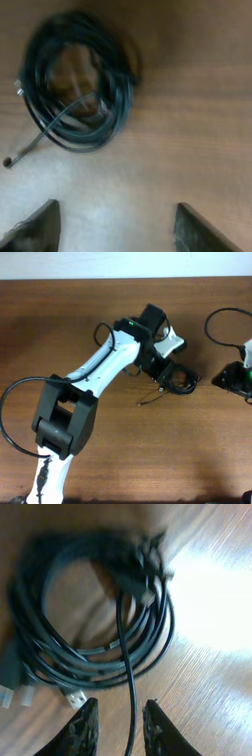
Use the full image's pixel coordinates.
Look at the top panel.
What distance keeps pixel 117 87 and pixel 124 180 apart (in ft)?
0.267

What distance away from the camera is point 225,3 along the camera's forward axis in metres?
0.145

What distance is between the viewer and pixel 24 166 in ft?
0.946

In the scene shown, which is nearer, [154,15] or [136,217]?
[154,15]

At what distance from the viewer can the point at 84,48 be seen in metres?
0.203

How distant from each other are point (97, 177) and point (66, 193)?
2.01 inches

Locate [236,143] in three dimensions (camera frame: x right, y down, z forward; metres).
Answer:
(0.070, 0.011, 0.161)

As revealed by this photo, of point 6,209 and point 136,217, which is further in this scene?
point 6,209

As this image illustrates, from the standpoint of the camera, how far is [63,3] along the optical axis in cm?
20.3

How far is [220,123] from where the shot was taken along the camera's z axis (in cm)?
16.3

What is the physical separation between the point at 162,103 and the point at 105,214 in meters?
0.123

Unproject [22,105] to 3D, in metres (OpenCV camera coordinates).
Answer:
(-0.109, -0.021, 0.263)

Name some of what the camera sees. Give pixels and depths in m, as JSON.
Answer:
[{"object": "coil", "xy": [115, 115], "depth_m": 0.195}]

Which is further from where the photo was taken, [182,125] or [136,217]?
[136,217]

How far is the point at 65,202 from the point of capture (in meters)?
0.266

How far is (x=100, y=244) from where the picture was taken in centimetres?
25.4

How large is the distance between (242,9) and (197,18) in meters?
0.026

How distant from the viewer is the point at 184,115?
17.5cm
